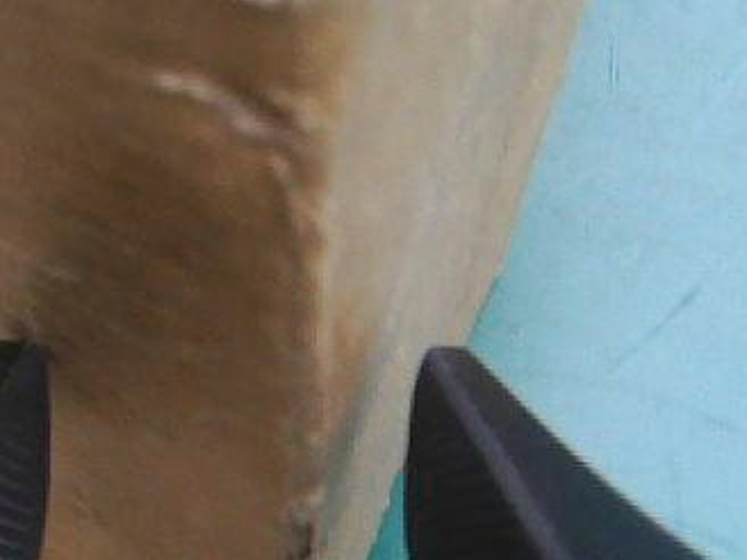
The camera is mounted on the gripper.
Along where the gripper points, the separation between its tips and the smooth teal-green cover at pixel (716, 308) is 10.6 centimetres.
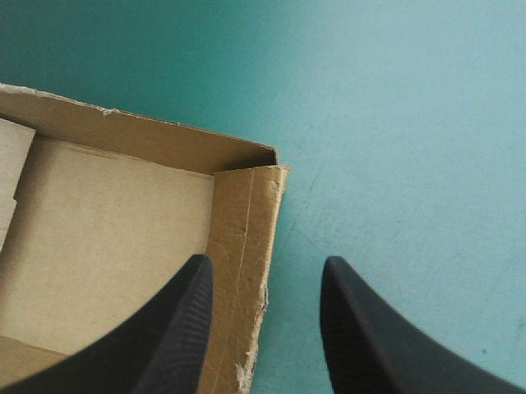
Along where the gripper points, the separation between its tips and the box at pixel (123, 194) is 21.6 centimetres.
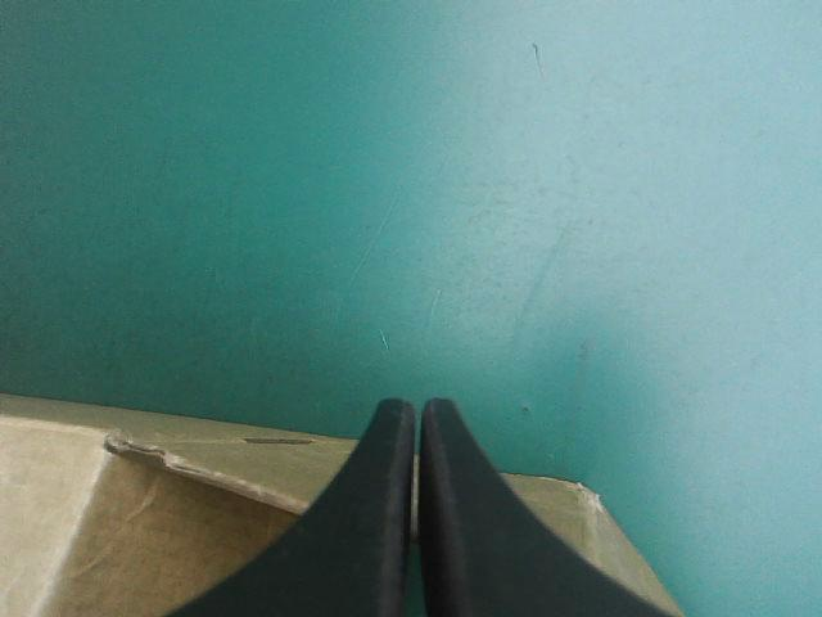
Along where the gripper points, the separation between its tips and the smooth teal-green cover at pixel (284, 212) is 21.4 centimetres.
